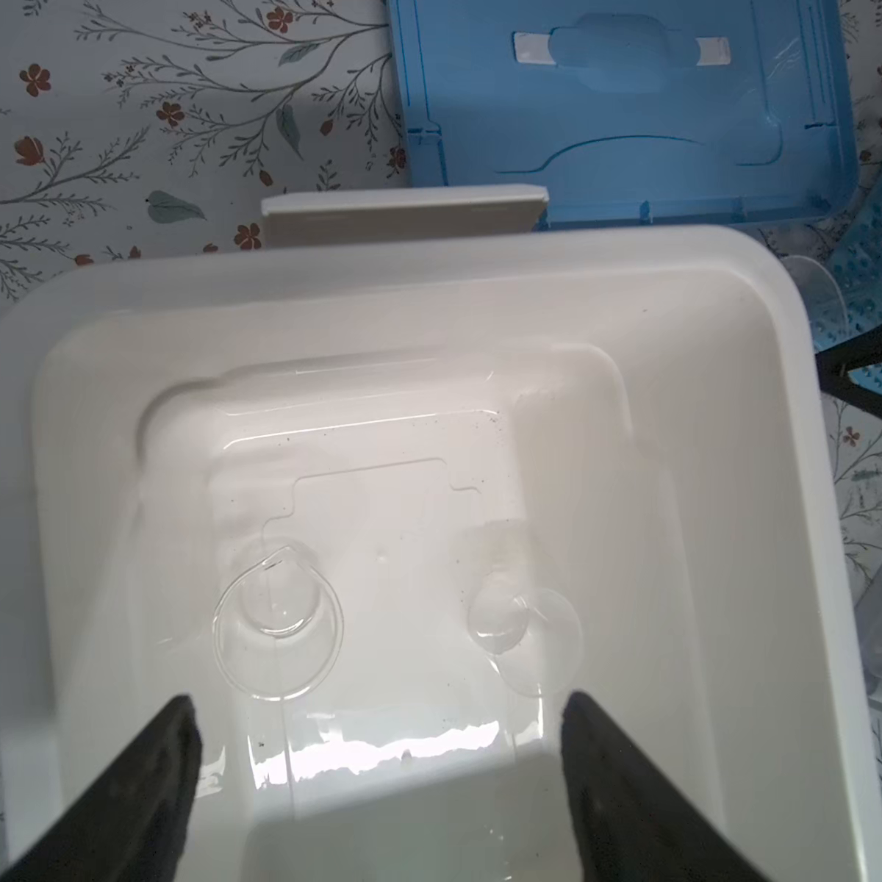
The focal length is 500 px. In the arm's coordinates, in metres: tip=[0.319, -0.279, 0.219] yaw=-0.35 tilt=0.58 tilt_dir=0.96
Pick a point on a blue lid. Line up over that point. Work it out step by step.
Blue lid: at (673, 112)
Spot straight below the gripper: (315, 567)
Gap right in the image: about 0.246 m
Gap up in the image: about 0.288 m
Image right, in the arm's axes = (cos(yaw), sin(yaw)) = (cos(-0.35), sin(-0.35)) = (0.939, -0.343)
Image up, in the arm's axes = (-sin(yaw), cos(yaw)) = (0.343, 0.939)
Move = gap right * image right + gap up * image up = 0.246 * (0.939, -0.343) + 0.288 * (0.343, 0.939) = (0.330, 0.186) m
Target = tip + move = (0.319, -0.279) + (0.330, 0.186) = (0.649, -0.093) m
Distance to move = sqrt(0.330^2 + 0.186^2) = 0.379 m
Lined up already (within 0.02 m)? 0.379 >= 0.02, so no
